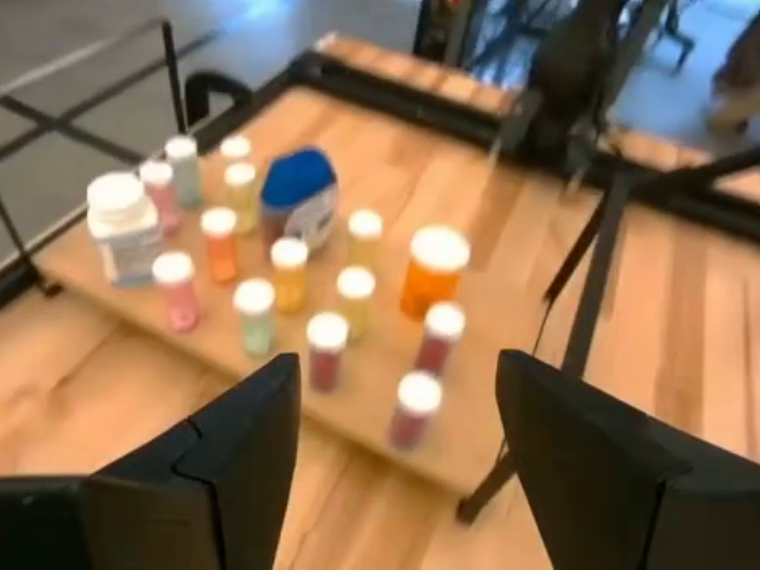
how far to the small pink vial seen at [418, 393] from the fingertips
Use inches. 8.4 inches in a straight line.
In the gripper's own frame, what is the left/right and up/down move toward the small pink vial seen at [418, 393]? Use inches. Move the gripper 1.2 inches right and 4.5 inches down.
